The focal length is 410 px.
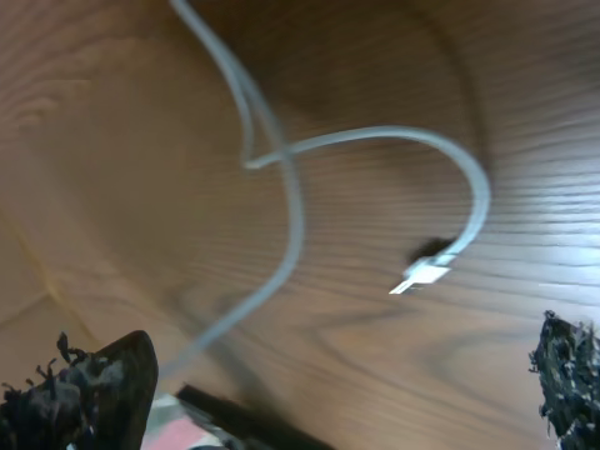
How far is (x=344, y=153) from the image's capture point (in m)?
0.188

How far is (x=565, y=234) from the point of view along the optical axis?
5.55 inches

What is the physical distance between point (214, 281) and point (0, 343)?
63.8cm

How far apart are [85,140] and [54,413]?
0.345 meters

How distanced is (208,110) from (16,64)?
0.808ft

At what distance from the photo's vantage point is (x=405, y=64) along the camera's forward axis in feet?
0.485

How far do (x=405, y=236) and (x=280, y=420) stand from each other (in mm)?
322

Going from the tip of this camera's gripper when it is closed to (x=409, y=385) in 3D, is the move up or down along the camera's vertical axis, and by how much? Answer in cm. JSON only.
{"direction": "down", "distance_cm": 6.8}

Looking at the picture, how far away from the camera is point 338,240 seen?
0.223 metres

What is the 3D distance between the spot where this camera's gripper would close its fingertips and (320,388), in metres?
0.258

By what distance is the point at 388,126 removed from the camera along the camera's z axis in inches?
6.54

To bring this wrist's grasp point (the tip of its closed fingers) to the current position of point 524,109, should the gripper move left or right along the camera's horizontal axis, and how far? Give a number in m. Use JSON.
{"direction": "right", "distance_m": 0.067}

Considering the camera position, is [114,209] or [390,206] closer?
[390,206]

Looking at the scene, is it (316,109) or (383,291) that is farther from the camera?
(383,291)

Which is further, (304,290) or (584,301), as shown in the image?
(304,290)

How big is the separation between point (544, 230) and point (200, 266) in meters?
0.275

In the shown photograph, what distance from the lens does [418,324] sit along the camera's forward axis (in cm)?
21.7

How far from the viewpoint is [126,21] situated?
0.240 m

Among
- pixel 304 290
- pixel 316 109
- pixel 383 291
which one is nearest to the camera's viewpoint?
pixel 316 109

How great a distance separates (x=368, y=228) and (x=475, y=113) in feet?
0.268

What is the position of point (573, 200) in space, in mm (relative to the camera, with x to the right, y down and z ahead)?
(96, -9, 133)

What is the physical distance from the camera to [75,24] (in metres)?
0.277

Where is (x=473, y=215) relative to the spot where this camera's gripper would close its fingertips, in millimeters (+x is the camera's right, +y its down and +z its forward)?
(63, -38, 67)

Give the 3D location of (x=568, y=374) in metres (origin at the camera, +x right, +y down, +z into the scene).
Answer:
(0.057, 0.032, 0.082)

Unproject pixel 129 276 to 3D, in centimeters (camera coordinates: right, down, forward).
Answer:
(-19.8, 6.1, 49.3)

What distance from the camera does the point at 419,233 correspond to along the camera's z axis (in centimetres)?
18.4

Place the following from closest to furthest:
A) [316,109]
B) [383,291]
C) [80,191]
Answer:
[316,109]
[383,291]
[80,191]
